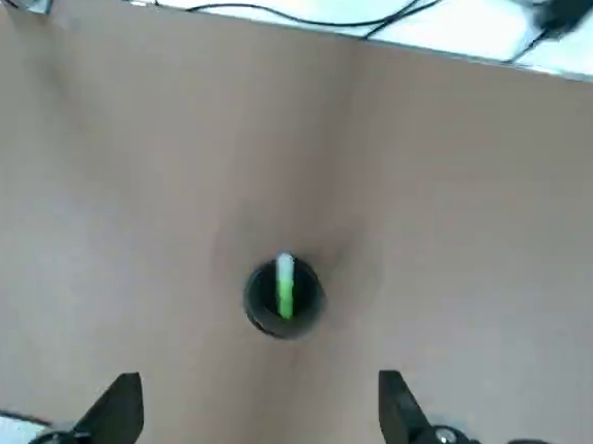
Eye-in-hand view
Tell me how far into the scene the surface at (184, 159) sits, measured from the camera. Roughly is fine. 551 mm.
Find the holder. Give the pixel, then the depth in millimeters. (306, 297), 490 mm
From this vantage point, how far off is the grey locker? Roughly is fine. Not in this picture.
